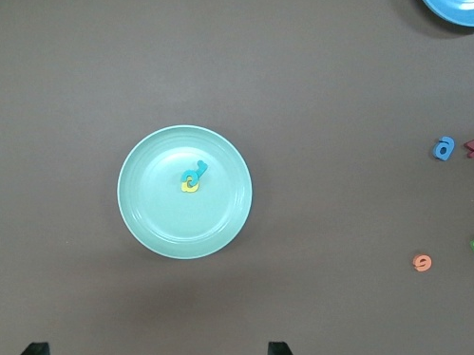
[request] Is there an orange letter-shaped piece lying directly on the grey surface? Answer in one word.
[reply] Yes
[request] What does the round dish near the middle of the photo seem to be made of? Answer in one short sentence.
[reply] It seems to be made of smooth plastic.
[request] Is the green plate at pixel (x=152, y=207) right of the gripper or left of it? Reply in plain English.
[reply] Relative to the end effector, the green plate at pixel (x=152, y=207) falls on the left.
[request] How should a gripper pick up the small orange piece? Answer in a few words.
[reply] Pinch it gently by its sides.
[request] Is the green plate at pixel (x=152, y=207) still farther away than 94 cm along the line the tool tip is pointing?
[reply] no
